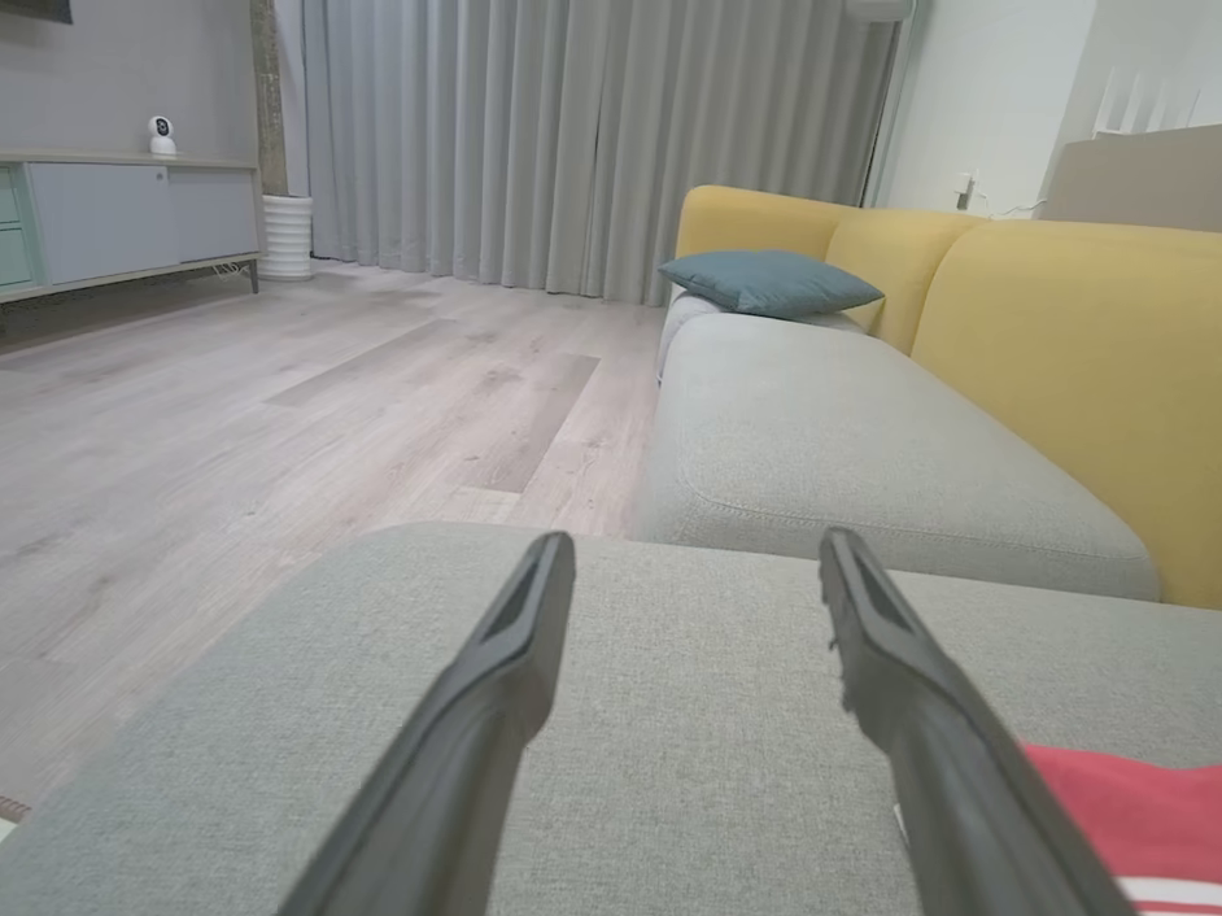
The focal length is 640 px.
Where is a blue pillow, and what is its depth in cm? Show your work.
Pixel: (771, 283)
Opposite edges: (679, 284), (869, 284)
Size in the image = 869 − 679 = 190 px
Physical size ≈ 54.5 cm
Depth = focal length × physical size ÷ size in the image = 640 × 54.5 ÷ 190 = 183.6 cm
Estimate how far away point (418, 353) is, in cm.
214.6
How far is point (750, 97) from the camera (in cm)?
332.7
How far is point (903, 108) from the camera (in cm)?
299.1
